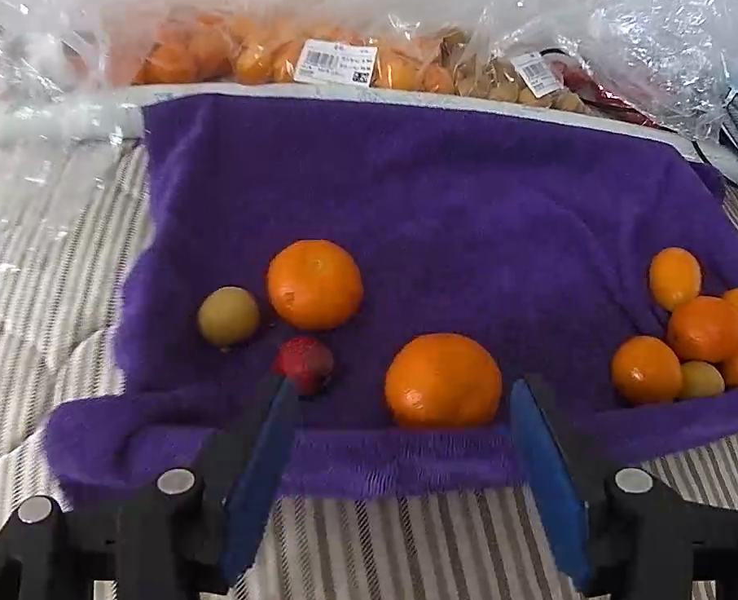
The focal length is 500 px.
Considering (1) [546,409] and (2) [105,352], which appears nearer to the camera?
(1) [546,409]

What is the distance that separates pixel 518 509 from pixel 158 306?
161mm

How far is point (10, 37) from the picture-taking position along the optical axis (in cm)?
22.0

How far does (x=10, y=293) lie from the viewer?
21.2cm

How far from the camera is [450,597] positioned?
0.159 m

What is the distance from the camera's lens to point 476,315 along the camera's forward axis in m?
0.233

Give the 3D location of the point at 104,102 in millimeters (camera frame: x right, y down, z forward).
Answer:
(-163, -115, 255)

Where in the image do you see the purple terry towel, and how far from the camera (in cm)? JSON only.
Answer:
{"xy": [429, 196], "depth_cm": 27.8}

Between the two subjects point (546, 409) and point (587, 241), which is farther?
point (587, 241)

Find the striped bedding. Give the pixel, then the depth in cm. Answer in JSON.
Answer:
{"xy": [413, 588], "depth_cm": 16.0}

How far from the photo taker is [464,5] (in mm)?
350

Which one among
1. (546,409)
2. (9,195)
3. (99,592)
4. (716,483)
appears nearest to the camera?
(546,409)

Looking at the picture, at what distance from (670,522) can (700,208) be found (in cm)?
29.5

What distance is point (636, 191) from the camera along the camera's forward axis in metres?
0.292

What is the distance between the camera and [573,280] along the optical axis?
0.253 meters

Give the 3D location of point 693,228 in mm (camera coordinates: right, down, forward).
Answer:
(216, -44, 280)

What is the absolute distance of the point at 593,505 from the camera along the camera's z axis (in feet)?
0.235

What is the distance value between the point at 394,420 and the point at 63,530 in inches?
5.60

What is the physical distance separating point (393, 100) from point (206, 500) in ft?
0.883
